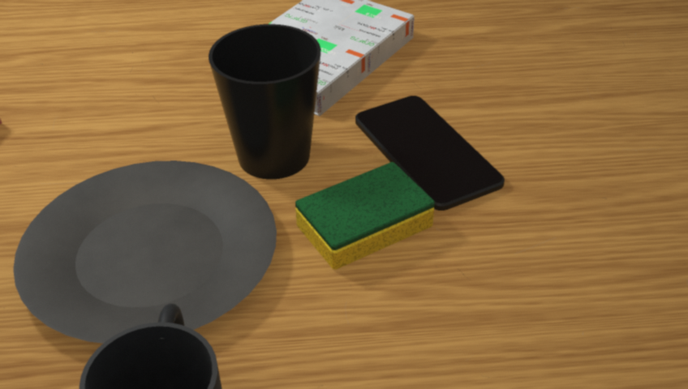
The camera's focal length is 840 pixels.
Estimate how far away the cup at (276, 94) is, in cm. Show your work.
Actual span ≈ 12.9 cm
Edge pixels: (256, 25), (299, 171)
Span in pixels = √((299 - 256)² + (171 - 25)²) = 152 px
Distance from the camera = focal length · actual span / span in pixels = 840 · 12.9 / 152 = 71.3 cm
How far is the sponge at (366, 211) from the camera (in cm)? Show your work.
Actual span ≈ 9.9 cm
Edge pixels: (307, 238), (420, 188)
Span in pixels = √((420 - 307)² + (238 - 188)²) = 124 px
Distance from the camera = focal length · actual span / span in pixels = 840 · 9.9 / 124 = 67.1 cm
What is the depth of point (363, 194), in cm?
66.6
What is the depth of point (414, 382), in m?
0.563
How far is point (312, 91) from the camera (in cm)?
68.0
